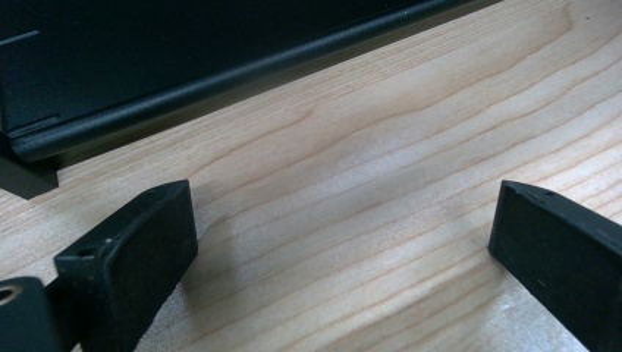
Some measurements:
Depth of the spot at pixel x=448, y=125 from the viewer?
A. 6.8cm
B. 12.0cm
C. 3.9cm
B.
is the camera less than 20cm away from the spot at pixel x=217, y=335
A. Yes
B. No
A.
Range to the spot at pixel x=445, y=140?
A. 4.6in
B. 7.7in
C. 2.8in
A.
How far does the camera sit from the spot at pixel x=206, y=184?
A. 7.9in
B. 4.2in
B.
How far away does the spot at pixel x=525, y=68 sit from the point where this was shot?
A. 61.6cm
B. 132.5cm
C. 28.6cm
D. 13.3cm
D.
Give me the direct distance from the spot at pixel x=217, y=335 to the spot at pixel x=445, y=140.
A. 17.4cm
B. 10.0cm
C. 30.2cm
B.
